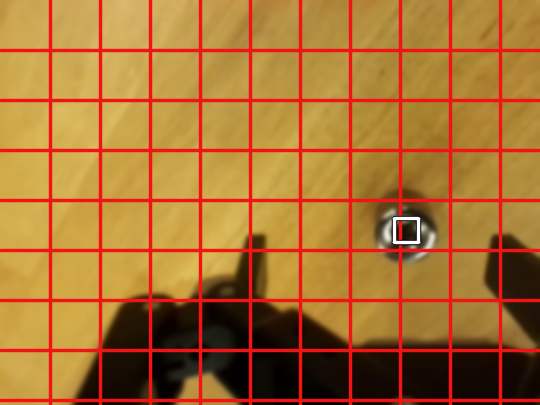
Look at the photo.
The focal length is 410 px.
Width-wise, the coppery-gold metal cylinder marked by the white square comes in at 27 millimeters.
